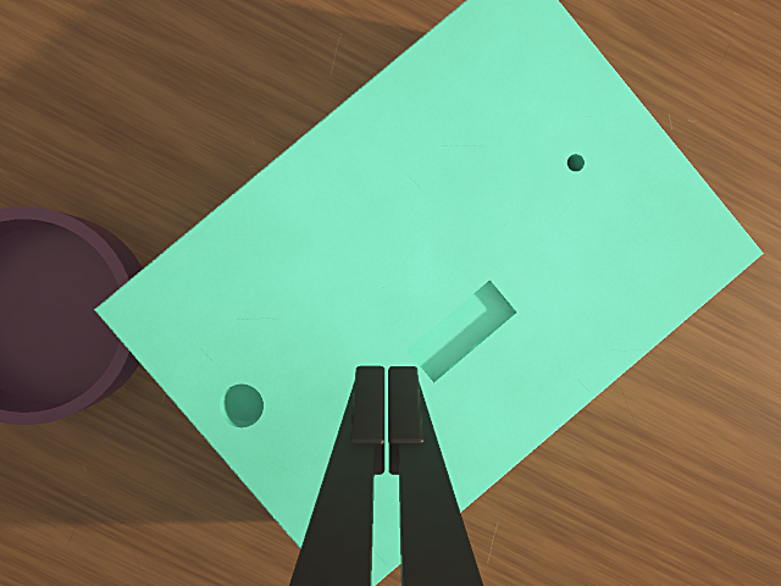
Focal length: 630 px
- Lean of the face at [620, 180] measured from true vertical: 90°
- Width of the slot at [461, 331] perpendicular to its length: 1.3 centimeters
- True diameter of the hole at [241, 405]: 1.3 centimeters
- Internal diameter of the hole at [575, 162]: 0.5 centimeters
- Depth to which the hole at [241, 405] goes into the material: 0.9 centimeters
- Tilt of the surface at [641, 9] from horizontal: 0°
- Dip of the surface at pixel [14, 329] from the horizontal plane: 0°
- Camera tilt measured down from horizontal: 88°
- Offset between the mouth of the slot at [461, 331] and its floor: 0.4 centimeters
